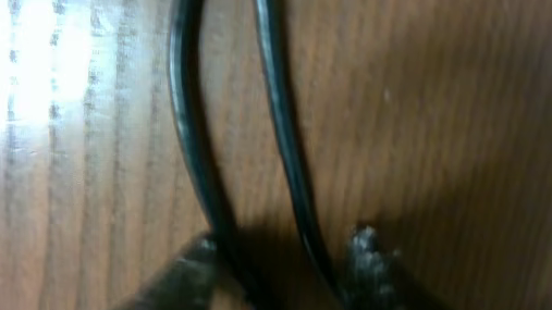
the spot at pixel <379, 132> range from camera - 9.2 centimetres.
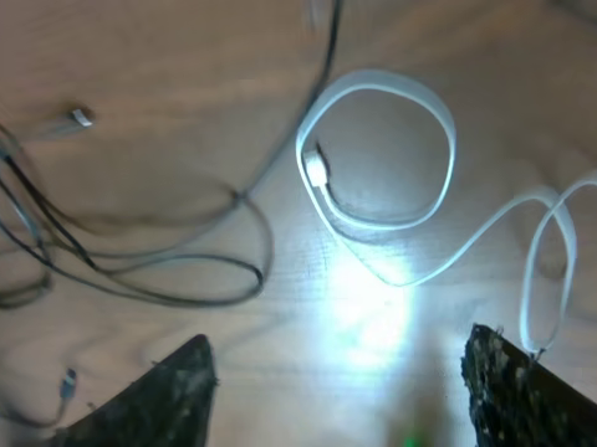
the spot at pixel <117, 35> range from camera - 31.8 centimetres.
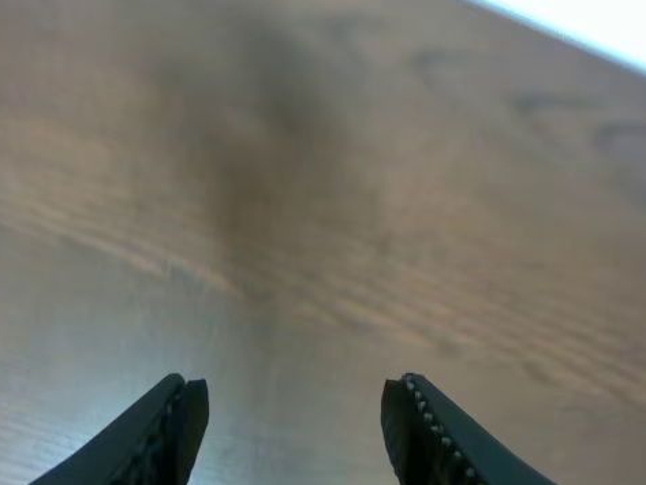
the spot at pixel <546, 422> range from camera - 38.3 centimetres.
